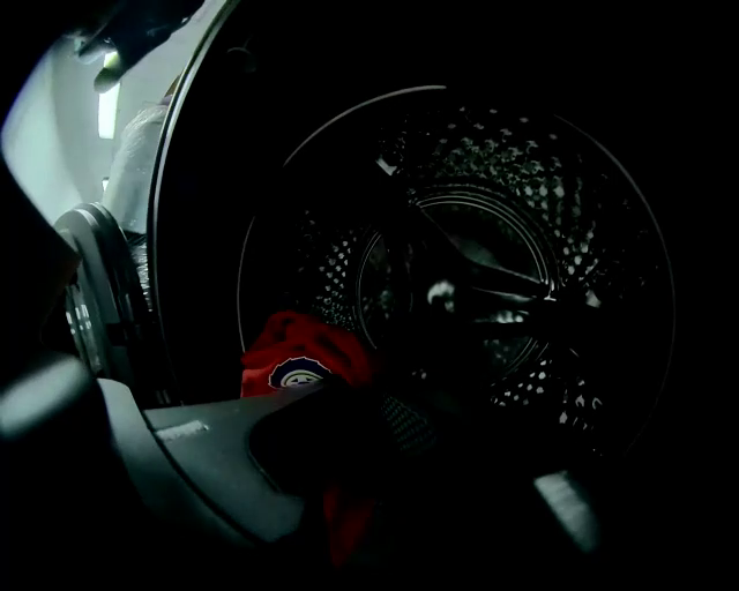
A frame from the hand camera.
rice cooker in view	no
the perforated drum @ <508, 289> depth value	31 centimeters
